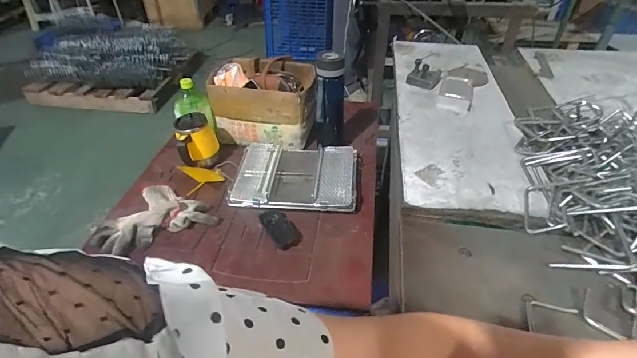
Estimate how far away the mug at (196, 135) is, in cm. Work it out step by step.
Opposite edges: (187, 113), (204, 160)
True size ≈ 13.6 cm
Size in pixels = √((204 - 187)² + (160 - 113)²) = 50 px
Focal length ≈ 370 px
Distance = focal length · true size / size in pixels = 370 · 13.6 / 50 = 100.6 cm
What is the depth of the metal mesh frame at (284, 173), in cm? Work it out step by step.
Opposite edges: (228, 190), (358, 195)
True size ≈ 33.5 cm
Size in pixels = √((358 - 228)² + (195 - 190)²) = 130 px
Distance = focal length · true size / size in pixels = 370 · 33.5 / 130 = 95.3 cm
